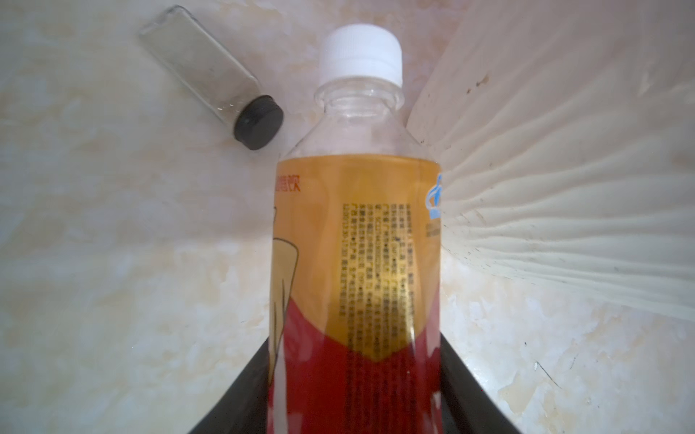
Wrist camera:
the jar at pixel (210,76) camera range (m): 0.176
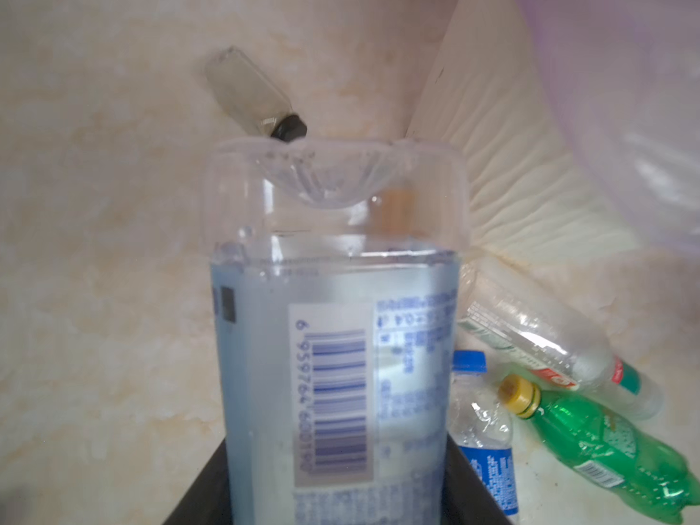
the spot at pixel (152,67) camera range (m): 0.333
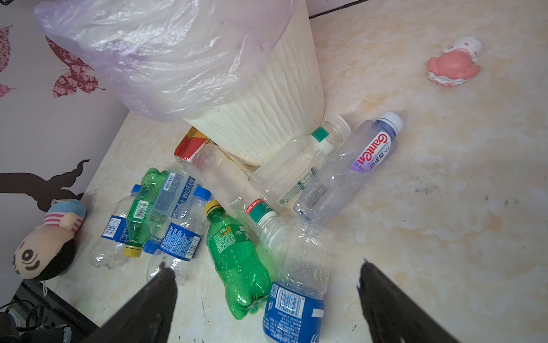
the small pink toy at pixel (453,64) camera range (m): 0.296
